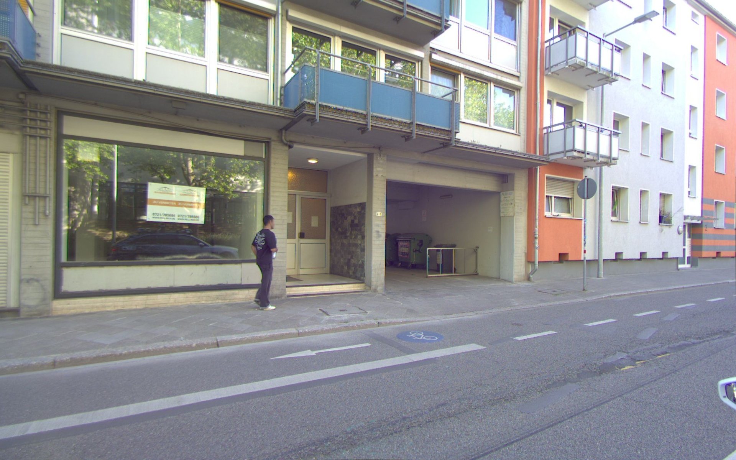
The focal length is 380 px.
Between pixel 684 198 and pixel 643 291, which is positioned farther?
pixel 684 198

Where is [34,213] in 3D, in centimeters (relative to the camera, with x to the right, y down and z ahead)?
(-550, -30, 617)

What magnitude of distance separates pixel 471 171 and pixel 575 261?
5.54 m

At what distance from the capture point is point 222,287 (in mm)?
7718

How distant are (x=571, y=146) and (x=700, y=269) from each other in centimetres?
1094

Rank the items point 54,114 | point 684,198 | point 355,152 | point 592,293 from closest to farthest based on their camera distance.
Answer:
point 54,114
point 355,152
point 592,293
point 684,198

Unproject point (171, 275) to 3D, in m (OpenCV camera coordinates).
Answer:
(-3.86, 0.80, 7.32)

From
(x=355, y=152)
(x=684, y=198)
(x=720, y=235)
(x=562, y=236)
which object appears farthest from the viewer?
(x=720, y=235)

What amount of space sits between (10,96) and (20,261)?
255cm

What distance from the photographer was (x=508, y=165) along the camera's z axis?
12.0 metres

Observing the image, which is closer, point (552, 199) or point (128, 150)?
point (128, 150)

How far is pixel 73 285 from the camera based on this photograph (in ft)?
21.5

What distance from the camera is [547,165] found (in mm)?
12729

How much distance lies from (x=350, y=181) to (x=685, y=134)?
58.3ft

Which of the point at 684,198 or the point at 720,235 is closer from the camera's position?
the point at 684,198

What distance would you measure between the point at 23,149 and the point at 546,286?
12074mm

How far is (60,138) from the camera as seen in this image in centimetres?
667

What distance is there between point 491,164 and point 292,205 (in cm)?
615

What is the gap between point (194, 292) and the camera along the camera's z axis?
748 centimetres

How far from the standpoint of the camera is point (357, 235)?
9.90 metres

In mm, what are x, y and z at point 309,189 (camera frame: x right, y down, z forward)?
(-1836, -1252, 11245)

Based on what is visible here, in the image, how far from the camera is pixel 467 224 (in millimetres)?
13968

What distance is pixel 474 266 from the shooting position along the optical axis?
1356 cm
